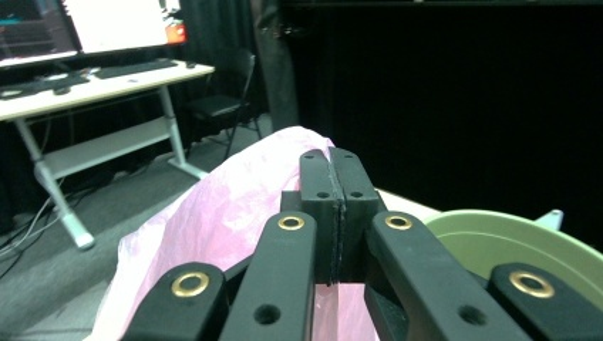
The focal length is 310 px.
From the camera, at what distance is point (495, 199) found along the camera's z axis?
1.262m

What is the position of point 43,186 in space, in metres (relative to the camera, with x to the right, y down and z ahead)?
(-1.384, 0.086, 1.639)

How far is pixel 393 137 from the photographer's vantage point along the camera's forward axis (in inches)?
56.45

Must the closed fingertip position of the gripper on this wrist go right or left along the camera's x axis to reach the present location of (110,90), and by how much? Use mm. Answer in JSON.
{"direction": "left", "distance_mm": 872}

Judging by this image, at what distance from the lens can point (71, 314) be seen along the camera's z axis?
123.3 centimetres

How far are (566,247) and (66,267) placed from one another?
183.1 cm

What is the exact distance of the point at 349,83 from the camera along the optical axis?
1.470 metres

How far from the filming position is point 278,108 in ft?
5.517

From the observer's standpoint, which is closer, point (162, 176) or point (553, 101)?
point (553, 101)

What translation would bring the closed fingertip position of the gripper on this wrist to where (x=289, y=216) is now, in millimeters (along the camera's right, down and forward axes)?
(-13, 4, -37)

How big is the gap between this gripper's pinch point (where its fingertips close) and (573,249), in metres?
0.374

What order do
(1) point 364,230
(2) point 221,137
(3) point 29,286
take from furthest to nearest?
(2) point 221,137
(3) point 29,286
(1) point 364,230

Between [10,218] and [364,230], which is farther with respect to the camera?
[10,218]

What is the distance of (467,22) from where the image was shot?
107.7cm

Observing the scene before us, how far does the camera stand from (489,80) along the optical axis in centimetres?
110.7

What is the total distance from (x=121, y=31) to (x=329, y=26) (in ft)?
4.012

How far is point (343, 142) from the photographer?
1.635 meters

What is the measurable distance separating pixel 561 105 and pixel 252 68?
166.6 centimetres

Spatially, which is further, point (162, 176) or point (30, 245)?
point (162, 176)

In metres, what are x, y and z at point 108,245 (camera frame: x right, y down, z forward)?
(-0.990, 0.381, 1.573)

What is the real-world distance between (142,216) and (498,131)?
71.47 inches

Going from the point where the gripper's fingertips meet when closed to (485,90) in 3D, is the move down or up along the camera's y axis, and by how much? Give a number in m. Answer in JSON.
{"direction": "up", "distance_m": 0.304}

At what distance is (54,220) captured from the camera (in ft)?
5.702

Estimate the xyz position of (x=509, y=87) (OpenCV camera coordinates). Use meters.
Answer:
(0.734, -0.295, 1.079)

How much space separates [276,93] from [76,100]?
89.3 centimetres

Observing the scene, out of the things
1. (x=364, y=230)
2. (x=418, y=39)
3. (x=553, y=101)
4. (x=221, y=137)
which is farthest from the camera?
(x=221, y=137)

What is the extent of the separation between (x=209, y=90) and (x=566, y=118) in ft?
7.331
